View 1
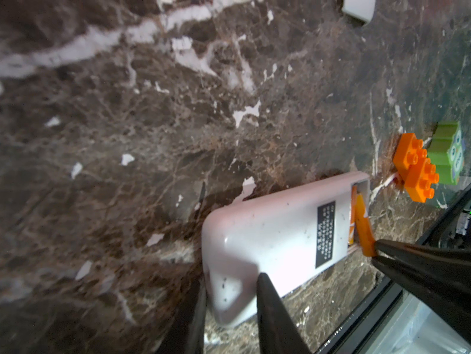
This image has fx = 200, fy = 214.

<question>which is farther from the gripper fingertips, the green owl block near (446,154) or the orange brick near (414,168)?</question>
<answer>the green owl block</answer>
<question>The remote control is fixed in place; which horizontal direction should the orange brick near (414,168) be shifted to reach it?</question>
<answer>left</answer>
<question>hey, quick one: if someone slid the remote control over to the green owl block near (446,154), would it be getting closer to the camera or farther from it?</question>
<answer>farther</answer>
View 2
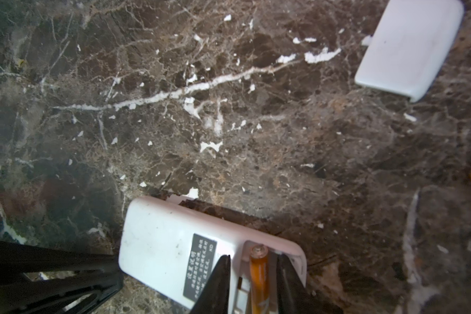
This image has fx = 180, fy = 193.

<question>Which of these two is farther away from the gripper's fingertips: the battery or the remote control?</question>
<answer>the remote control</answer>
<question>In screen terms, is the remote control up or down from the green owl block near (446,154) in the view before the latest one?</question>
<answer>down</answer>
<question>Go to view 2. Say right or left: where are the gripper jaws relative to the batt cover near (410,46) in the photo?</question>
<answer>left</answer>
